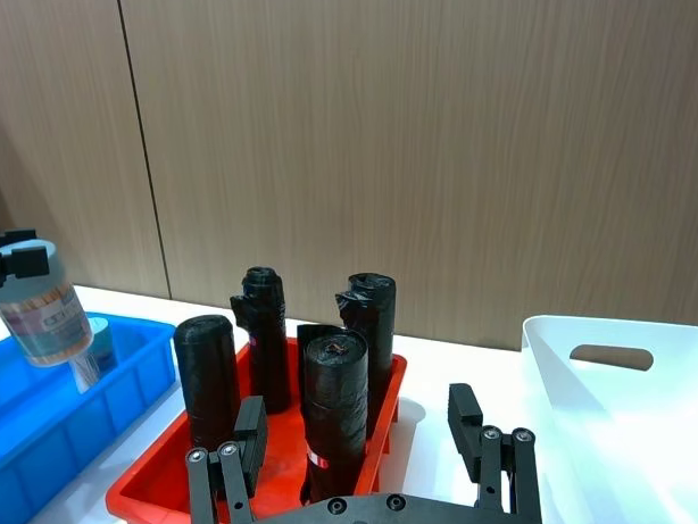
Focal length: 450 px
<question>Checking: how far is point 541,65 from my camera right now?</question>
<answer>48.2 cm</answer>
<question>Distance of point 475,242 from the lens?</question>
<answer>57.3 cm</answer>
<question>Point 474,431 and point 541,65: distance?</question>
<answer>46.5 cm</answer>
